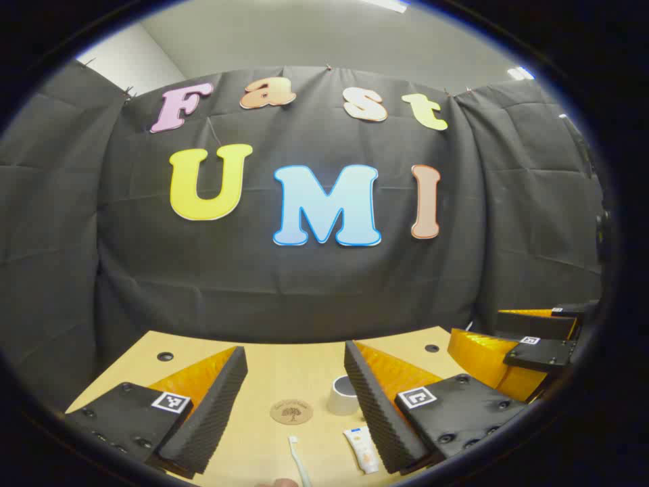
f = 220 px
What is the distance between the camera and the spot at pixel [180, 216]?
833 mm.
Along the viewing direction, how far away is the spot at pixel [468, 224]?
993 mm.
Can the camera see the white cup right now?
Yes.
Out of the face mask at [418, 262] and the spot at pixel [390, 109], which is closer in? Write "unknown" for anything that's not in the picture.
unknown
